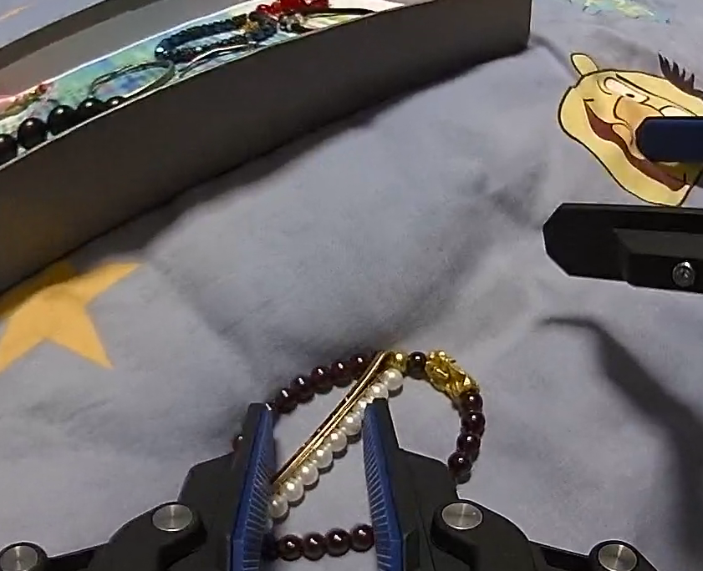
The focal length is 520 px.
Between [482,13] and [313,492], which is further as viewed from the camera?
[482,13]

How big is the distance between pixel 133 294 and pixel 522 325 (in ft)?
0.346

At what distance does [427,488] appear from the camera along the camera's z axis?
0.087 meters

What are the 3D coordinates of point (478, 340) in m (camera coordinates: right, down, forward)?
(0.033, 0.014, 0.132)

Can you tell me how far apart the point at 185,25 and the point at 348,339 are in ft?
0.837

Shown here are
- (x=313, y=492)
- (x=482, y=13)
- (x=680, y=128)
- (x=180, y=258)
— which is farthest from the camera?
(x=482, y=13)

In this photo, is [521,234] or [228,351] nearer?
[228,351]

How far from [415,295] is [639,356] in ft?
0.213

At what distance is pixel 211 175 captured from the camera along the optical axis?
0.154 metres

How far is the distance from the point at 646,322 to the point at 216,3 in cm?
30.2

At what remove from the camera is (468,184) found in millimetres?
157

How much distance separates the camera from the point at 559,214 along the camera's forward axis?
0.381 feet

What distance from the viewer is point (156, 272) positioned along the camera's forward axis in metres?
0.135

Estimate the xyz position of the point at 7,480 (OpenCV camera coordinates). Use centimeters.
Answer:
(-8.1, 4.6, 9.5)

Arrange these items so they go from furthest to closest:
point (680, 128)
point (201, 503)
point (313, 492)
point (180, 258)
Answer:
point (680, 128) > point (180, 258) > point (313, 492) > point (201, 503)

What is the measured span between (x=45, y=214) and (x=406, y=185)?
0.106 m

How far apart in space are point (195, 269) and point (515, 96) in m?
0.136

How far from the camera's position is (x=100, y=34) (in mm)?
256

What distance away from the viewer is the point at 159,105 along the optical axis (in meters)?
0.129

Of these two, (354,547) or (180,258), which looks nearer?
(354,547)

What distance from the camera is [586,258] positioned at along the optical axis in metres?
0.115

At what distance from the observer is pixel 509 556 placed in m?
0.066

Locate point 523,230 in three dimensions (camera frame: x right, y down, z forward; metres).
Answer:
(0.053, -0.017, 0.152)
